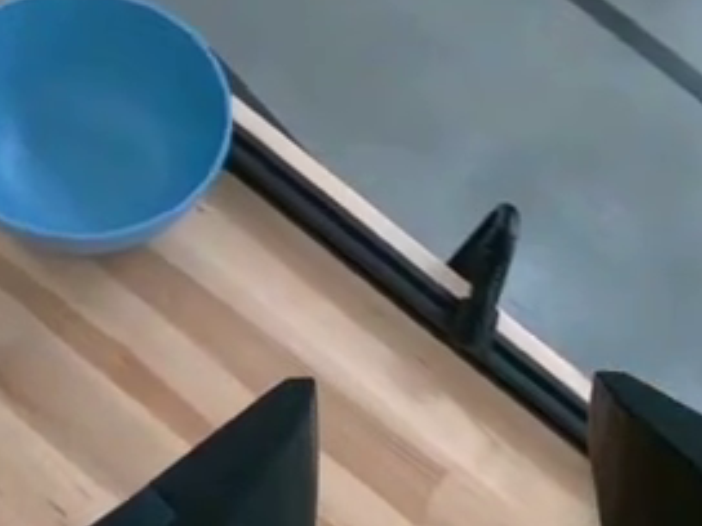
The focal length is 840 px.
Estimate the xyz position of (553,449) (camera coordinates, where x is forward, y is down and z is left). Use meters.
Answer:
(0.491, 0.111, -0.120)

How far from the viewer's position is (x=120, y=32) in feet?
1.540

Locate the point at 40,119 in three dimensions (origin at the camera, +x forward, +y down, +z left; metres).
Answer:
(0.477, -0.081, 0.175)

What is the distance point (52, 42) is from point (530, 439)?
1.155 feet

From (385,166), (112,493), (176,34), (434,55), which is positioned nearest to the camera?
(112,493)

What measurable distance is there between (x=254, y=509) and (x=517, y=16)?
1856mm

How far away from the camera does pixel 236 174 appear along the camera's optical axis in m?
0.513

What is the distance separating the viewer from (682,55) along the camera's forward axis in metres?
1.878

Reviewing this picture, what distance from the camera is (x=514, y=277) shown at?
153.8 centimetres

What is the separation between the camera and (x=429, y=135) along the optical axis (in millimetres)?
1621

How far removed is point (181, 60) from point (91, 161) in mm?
79

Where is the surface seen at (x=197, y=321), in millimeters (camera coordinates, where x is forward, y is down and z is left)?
(472, 33, 85)

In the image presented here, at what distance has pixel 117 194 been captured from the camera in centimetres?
47.6

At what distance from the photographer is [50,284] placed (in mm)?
461

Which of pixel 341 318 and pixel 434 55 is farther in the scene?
pixel 434 55

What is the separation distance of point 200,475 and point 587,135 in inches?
68.42

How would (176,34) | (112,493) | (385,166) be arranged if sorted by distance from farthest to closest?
(385,166) > (176,34) > (112,493)

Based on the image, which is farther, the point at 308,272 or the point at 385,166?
the point at 385,166

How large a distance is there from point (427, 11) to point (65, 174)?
54.87 inches

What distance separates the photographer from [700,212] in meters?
1.704

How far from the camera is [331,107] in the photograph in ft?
5.232

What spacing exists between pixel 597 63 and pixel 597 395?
72.20 inches

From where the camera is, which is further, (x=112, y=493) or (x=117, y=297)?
(x=117, y=297)
